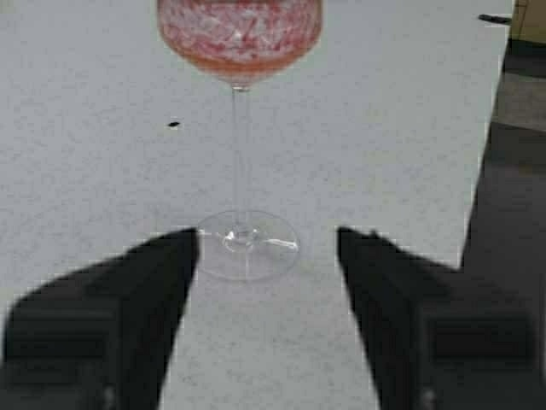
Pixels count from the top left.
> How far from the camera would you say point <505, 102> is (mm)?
Roughly 2528 mm from the viewpoint.
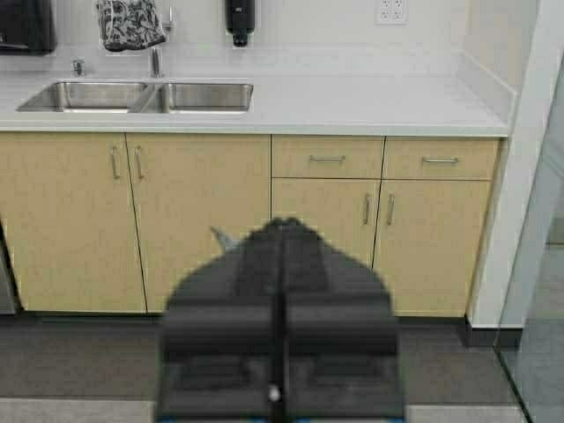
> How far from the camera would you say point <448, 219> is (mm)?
Roughly 1753 mm from the viewpoint.
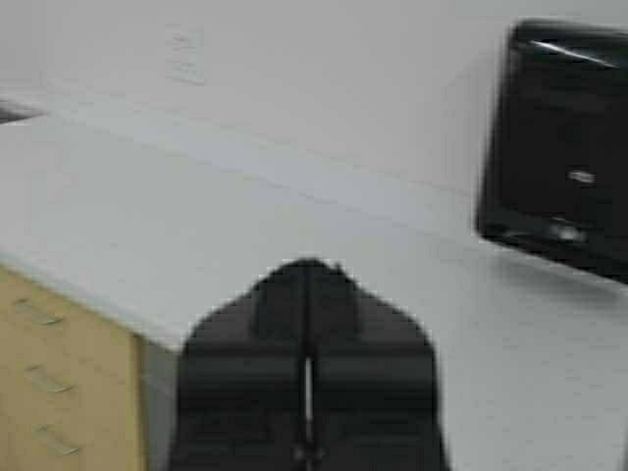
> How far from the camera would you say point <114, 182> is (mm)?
Roughly 1378 mm from the viewpoint.
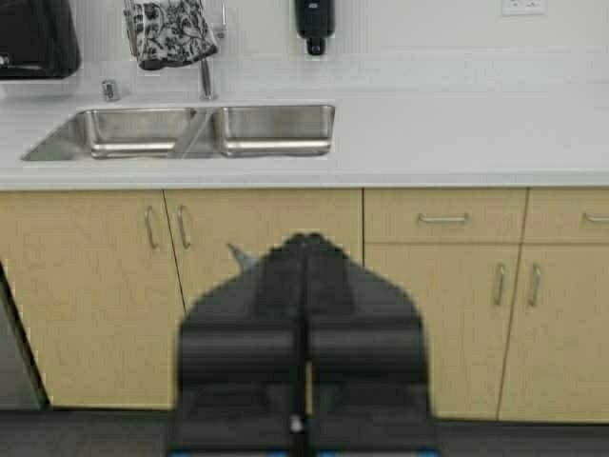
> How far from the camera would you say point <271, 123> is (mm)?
Roughly 1630 mm from the viewpoint.
